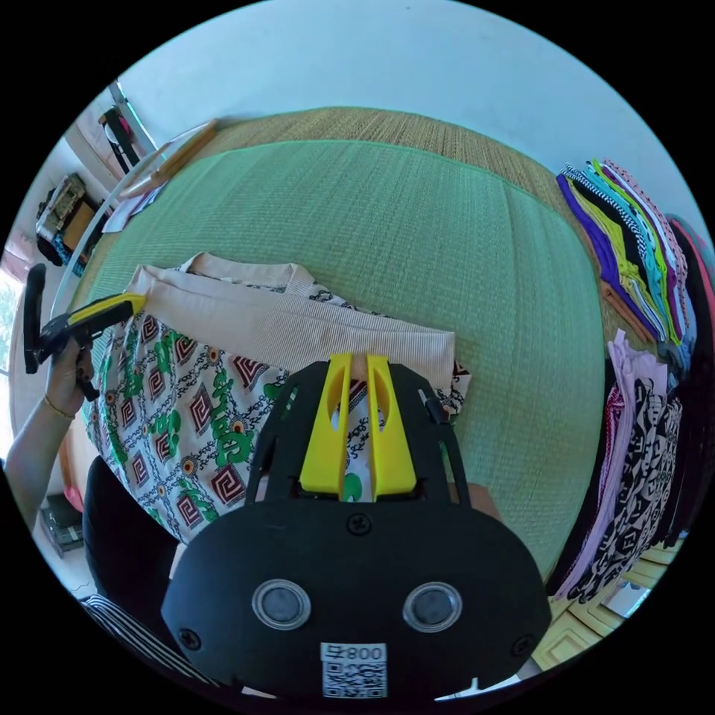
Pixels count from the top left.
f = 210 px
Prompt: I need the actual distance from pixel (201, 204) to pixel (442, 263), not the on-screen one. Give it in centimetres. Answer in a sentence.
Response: Pixel (201, 204) and pixel (442, 263) are 51.5 centimetres apart.

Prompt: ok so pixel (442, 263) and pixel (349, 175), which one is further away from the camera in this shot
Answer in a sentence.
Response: Of pixel (442, 263) and pixel (349, 175), the one with the larger depth is pixel (349, 175).

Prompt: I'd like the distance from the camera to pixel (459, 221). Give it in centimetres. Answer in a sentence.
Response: In this image, the depth of pixel (459, 221) is roughly 24.4 centimetres.

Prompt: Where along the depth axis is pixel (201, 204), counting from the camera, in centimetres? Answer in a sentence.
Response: Pixel (201, 204) has a depth from the camera of 30.0 centimetres.

